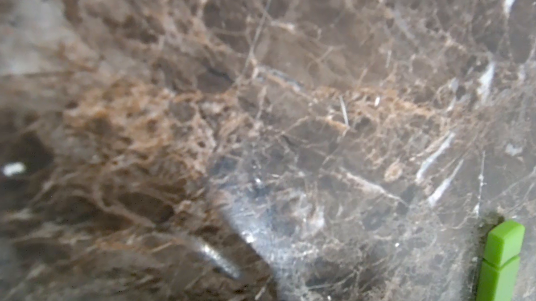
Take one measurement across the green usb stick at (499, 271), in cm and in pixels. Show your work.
True size ≈ 2.0 cm
Opposite edges: (480, 268), (516, 275)
Size in pixels = √((516 - 480)² + (275 - 268)²) = 37 px
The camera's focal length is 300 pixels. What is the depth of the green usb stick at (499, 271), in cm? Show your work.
Depth = focal length × true size / size in pixels = 300 × 2.0 / 37 = 16.2 cm
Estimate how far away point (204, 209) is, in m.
0.081
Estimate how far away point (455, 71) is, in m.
0.110
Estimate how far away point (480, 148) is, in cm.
13.1
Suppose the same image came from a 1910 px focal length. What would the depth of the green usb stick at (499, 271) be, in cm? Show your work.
Depth = focal length × true size / size in pixels = 1910 × 2.0 / 37 = 103.2 cm
